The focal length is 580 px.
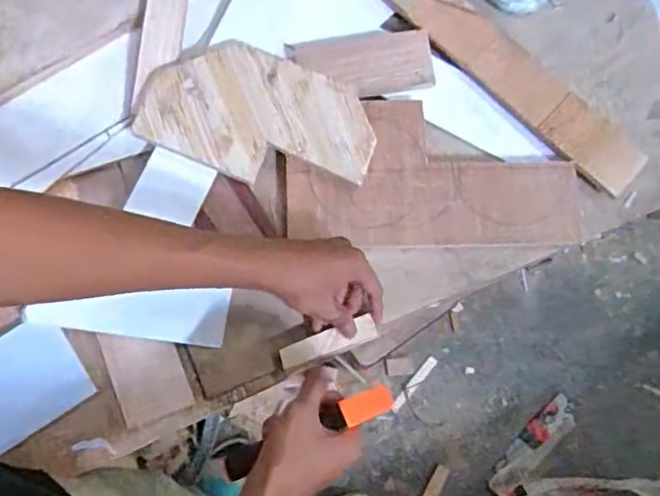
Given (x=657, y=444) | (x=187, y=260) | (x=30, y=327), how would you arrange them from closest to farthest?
(x=187, y=260) < (x=30, y=327) < (x=657, y=444)

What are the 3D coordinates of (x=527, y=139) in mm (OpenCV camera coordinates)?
(210, -115, 619)

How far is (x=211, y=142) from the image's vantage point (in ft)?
1.977

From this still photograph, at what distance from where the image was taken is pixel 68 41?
0.637m

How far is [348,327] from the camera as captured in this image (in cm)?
56.8

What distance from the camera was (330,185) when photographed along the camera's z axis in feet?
2.015

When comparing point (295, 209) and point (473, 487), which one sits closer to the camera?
point (295, 209)

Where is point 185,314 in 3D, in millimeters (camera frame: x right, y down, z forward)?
(-149, 69, 601)

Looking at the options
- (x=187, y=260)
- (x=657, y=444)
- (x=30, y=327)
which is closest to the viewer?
(x=187, y=260)

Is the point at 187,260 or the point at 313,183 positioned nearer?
the point at 187,260

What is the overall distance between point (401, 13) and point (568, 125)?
0.735 feet

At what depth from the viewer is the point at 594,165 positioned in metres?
0.606

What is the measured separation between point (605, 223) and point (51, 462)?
60.4cm

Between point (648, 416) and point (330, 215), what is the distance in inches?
42.99

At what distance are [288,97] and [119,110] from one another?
0.205 meters

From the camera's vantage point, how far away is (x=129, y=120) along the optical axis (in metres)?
0.624

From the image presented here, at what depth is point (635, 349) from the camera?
4.492 ft

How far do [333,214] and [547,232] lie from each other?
22.1 cm

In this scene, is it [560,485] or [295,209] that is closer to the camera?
[295,209]

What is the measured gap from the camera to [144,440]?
0.600m

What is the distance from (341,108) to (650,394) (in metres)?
1.135

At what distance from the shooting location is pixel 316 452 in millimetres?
458

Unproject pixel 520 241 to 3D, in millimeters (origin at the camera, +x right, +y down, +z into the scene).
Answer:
(195, -6, 598)
